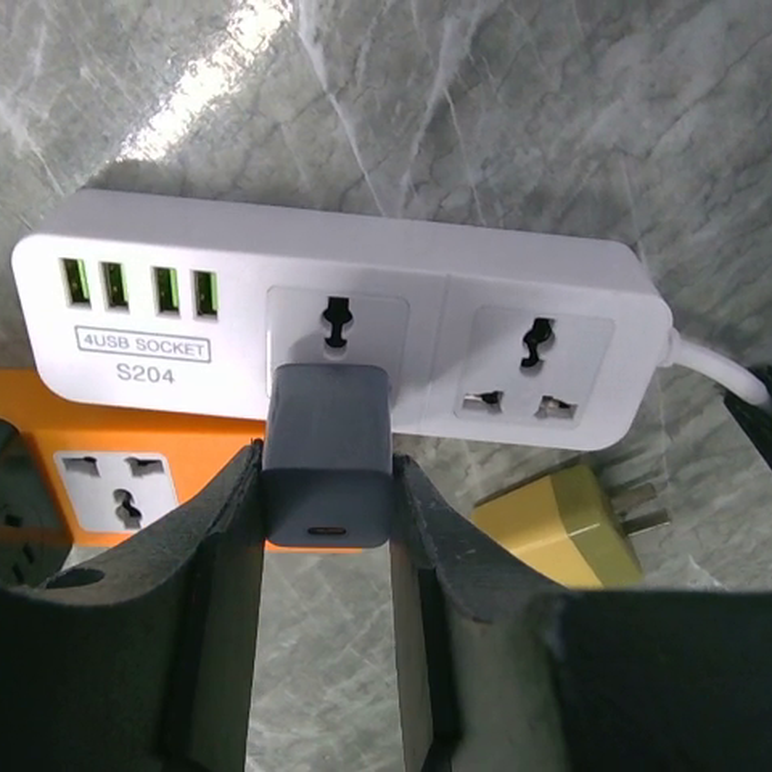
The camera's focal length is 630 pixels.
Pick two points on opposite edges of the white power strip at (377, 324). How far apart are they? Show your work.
Physical size ≈ 18.7 cm
Opposite edges: (18, 290), (726, 357)
Size in the image = √((726 − 18)² + (357 − 290)²) = 711 px
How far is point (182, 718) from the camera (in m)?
0.076
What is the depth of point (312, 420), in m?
0.139
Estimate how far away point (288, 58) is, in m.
0.147
